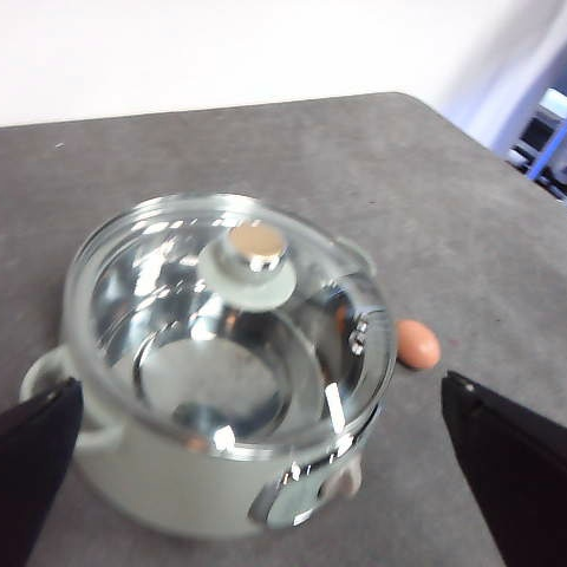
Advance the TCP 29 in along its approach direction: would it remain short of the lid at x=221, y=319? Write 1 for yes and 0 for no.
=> 0
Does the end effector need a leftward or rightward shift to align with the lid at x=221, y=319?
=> Left
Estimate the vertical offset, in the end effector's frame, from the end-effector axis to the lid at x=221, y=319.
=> 5.3 in down
